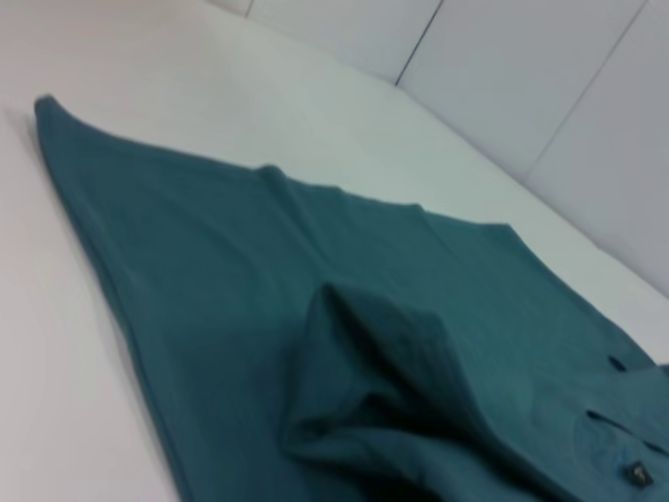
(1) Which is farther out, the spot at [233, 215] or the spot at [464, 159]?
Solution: the spot at [464, 159]
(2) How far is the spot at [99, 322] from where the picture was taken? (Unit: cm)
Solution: 27.6 centimeters
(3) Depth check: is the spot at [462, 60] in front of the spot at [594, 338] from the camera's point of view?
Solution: no
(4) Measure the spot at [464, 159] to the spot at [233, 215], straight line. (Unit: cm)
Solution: 70.4 centimeters
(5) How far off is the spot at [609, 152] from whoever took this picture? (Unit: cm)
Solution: 101.7 centimeters
